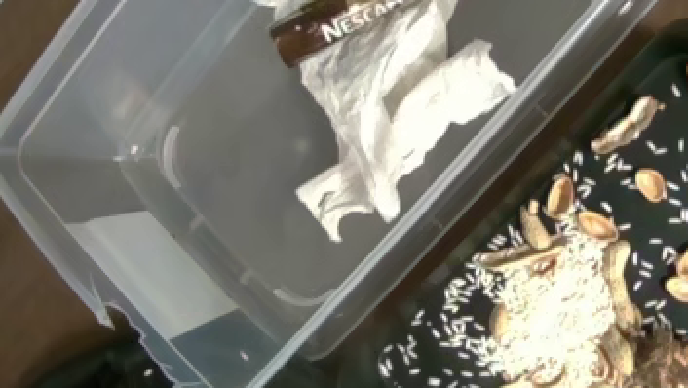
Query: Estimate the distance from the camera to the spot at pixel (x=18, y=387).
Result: 47.2 centimeters
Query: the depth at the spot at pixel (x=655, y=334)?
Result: 31.4 centimeters
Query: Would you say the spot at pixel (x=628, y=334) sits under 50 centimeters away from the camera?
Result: Yes
